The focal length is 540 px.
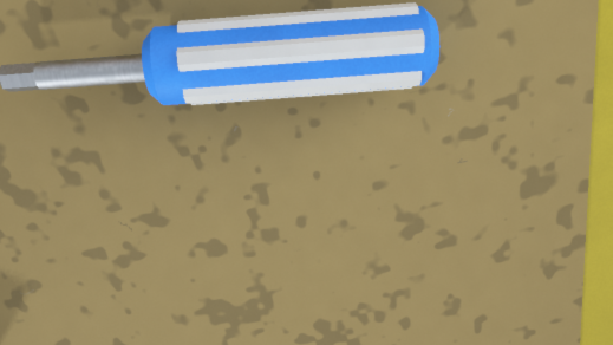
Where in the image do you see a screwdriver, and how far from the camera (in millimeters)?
[260,57], 137 millimeters

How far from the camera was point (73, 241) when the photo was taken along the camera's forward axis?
7.24 inches

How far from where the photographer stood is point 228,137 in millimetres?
170

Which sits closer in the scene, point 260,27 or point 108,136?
point 260,27

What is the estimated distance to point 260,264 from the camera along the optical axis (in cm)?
19.4

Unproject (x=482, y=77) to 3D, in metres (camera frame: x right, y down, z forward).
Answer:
(0.054, -0.029, 0.167)

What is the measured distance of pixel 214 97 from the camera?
0.14 m

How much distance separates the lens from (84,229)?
18.2 cm

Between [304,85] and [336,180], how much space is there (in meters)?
0.05

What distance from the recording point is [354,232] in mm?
190

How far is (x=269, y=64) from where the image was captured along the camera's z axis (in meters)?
0.14

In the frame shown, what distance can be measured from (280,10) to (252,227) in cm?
7.4

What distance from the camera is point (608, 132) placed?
0.18 meters

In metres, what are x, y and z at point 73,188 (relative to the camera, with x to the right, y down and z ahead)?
(-0.077, 0.005, 0.175)

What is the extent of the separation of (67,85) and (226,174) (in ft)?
0.18

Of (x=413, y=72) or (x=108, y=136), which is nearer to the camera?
(x=413, y=72)

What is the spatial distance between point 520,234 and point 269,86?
11.0cm
